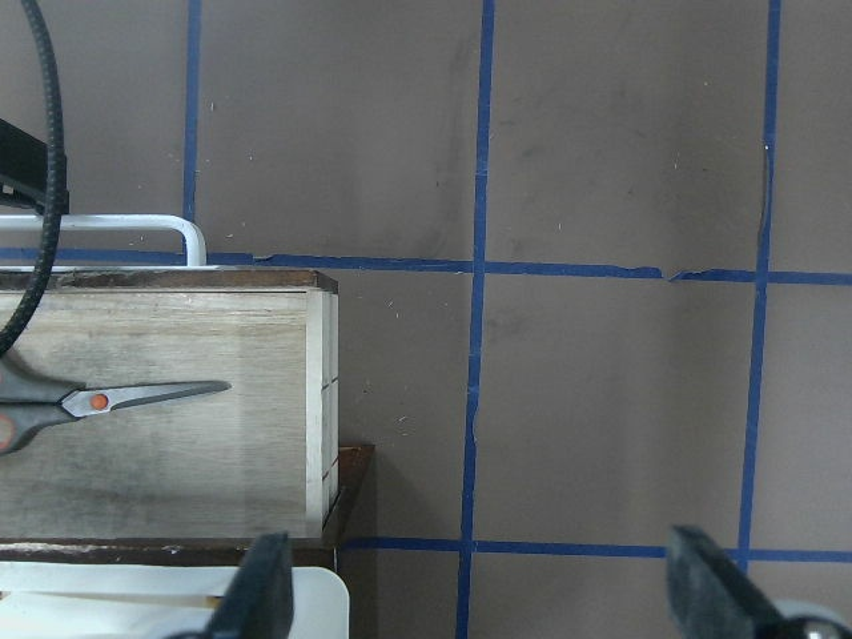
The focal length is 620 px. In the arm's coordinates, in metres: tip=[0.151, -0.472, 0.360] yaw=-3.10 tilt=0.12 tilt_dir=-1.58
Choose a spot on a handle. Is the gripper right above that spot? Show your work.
Handle: at (21, 420)
Where the gripper would land: (445, 396)
Error right in the image: about -0.264 m
Error up in the image: about 0.007 m (measured parallel to the ground, though from here the point appears below the landing spot)
Image right, in the arm's axes = (cos(yaw), sin(yaw)) = (cos(-3.10), sin(-3.10)) = (-0.999, -0.042)
Image up, in the arm's axes = (-sin(yaw), cos(yaw)) = (0.042, -0.999)
Move = error right * image right + error up * image up = -0.264 * (-0.999, -0.042) + 0.007 * (0.042, -0.999) = (0.264, 0.004) m
Goal = tip + move = (0.151, -0.472) + (0.264, 0.004) = (0.415, -0.468) m
Distance to move = sqrt(0.264^2 + 0.004^2) = 0.264 m
Lined up (within 0.02 m)? 0.264 >= 0.02, so no
